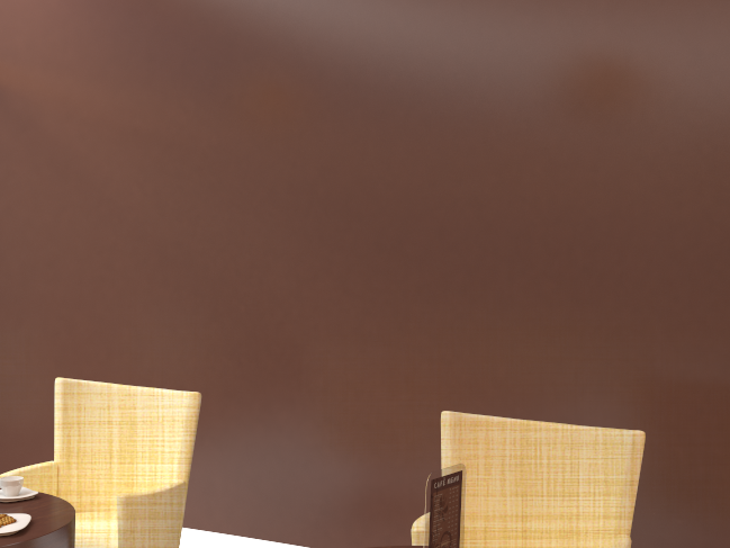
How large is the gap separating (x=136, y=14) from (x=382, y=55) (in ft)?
4.76

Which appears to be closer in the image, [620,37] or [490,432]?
[490,432]

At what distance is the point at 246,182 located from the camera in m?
5.11

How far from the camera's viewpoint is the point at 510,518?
3.58 m

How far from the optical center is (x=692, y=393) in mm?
4015

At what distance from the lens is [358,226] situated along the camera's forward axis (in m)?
4.85

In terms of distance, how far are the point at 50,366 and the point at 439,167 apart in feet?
8.23

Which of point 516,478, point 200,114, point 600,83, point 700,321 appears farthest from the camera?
point 200,114

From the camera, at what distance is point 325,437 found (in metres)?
4.92

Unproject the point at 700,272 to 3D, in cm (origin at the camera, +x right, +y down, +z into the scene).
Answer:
(135, 0, 400)

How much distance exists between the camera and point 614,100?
166 inches

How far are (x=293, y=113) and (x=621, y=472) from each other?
8.36 feet

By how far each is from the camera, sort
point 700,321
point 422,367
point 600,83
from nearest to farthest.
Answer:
1. point 700,321
2. point 600,83
3. point 422,367

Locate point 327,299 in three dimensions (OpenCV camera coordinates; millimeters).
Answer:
(-182, 129, 4917)

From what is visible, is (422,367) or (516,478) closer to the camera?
(516,478)

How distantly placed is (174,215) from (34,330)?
3.64 feet

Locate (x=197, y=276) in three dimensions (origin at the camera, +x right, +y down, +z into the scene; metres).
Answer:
(-0.87, 0.01, 5.22)

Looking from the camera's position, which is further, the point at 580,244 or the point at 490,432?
the point at 580,244

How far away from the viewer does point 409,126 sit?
15.5ft

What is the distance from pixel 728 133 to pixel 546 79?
33.0 inches

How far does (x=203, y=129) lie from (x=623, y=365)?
2.46 metres

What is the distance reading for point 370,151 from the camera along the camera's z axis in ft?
15.8

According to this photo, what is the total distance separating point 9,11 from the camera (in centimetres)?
567
